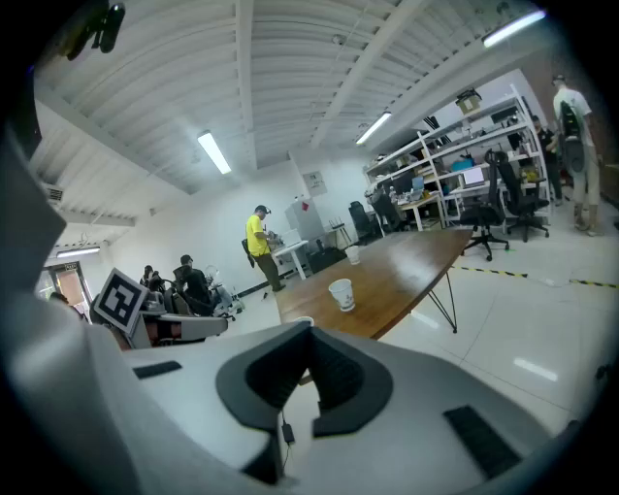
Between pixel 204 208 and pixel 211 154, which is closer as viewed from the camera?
pixel 211 154

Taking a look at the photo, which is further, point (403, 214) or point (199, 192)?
point (199, 192)

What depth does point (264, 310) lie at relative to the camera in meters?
2.343

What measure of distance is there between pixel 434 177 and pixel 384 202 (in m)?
1.386

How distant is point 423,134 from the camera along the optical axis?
314.7cm

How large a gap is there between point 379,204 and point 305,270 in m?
2.144

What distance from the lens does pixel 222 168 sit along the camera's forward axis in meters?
2.175

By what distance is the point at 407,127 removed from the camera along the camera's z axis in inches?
107.64

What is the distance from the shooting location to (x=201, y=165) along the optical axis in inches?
91.64

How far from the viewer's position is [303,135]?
2832 mm

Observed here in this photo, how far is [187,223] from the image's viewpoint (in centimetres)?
282.1

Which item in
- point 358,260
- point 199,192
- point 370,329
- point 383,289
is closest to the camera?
point 370,329

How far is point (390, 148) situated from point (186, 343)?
19.081 ft

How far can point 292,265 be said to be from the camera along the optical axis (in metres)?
3.560

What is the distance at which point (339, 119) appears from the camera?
2520 mm

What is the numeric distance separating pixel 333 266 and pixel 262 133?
283.3 cm

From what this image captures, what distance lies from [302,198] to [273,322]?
247.3 centimetres

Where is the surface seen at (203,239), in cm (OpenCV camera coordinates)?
(-244.7, -18.6, 294.1)

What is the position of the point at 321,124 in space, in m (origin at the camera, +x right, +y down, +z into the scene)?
(0.256, -2.549, 2.509)

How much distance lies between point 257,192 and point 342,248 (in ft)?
7.979

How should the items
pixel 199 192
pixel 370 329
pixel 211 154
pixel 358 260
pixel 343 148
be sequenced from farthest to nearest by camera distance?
pixel 343 148 > pixel 199 192 > pixel 211 154 > pixel 358 260 > pixel 370 329

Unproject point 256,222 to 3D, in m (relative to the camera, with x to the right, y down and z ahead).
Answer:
(-0.861, -0.403, 2.288)

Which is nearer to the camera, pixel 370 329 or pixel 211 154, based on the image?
pixel 370 329
